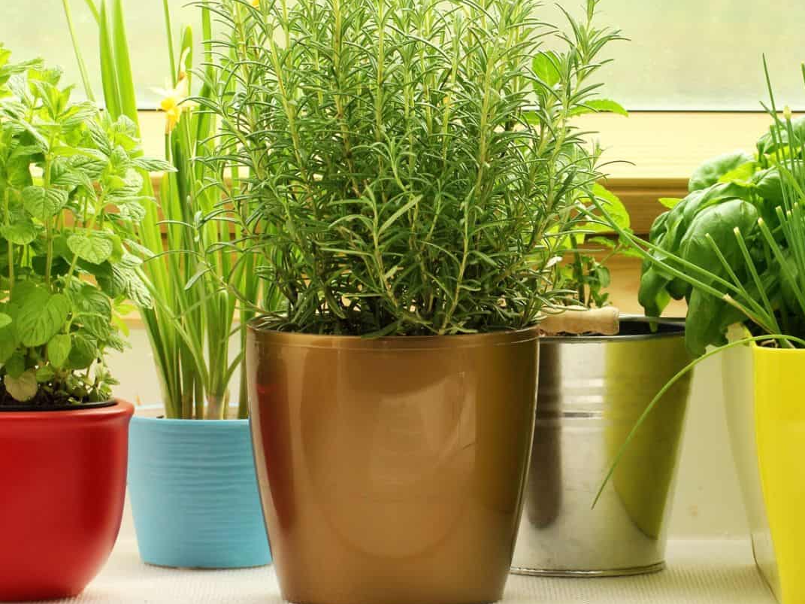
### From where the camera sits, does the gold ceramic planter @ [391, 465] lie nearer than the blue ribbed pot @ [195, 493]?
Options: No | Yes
Yes

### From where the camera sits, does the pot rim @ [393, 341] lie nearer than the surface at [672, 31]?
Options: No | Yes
Yes

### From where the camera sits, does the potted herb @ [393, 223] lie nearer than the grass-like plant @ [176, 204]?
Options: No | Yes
Yes

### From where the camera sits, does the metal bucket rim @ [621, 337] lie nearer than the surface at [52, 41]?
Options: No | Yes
Yes

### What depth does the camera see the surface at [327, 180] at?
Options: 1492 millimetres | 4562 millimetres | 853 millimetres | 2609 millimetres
853 millimetres

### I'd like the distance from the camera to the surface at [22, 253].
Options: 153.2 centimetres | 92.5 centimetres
92.5 centimetres

